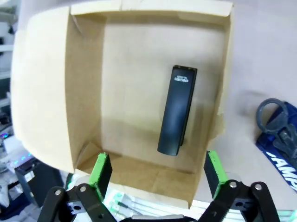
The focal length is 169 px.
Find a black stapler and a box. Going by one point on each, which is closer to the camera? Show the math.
Black stapler: pixel (177, 111), depth: about 21.0 cm
Box: pixel (86, 116), depth: about 24.8 cm
Comparison: 21.0 < 24.8
Closer: black stapler
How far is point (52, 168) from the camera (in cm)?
166.9
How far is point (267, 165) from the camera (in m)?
0.225
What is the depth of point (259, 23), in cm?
17.3
